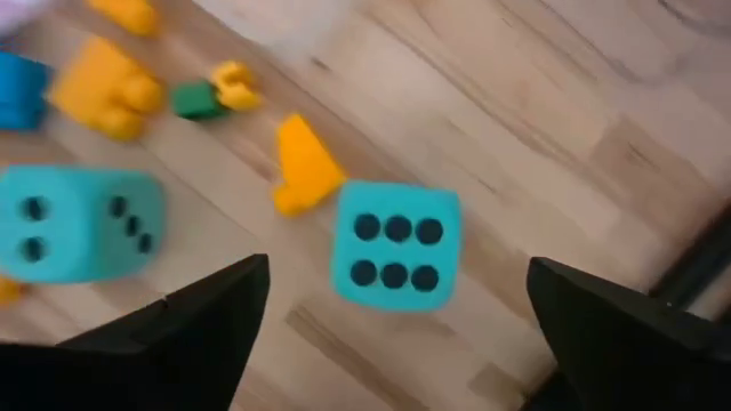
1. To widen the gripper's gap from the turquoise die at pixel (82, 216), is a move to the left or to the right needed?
right
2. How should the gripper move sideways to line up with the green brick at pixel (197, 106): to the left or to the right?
left
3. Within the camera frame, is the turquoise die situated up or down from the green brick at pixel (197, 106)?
down
